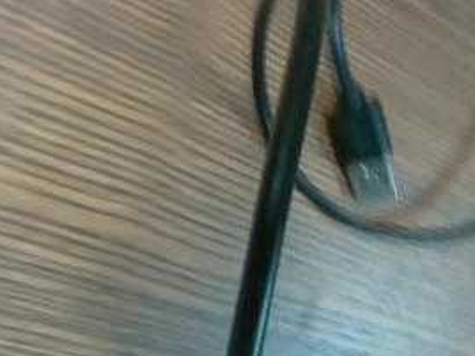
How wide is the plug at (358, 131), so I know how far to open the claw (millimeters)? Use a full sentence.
From the image, the width of the plug at (358, 131) is estimated at 16 mm.
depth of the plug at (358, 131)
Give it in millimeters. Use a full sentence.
The estimated depth of the plug at (358, 131) from the camera is 166 mm.
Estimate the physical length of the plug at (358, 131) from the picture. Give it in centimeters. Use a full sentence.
At its longest, the plug at (358, 131) measures roughly 3.7 cm.
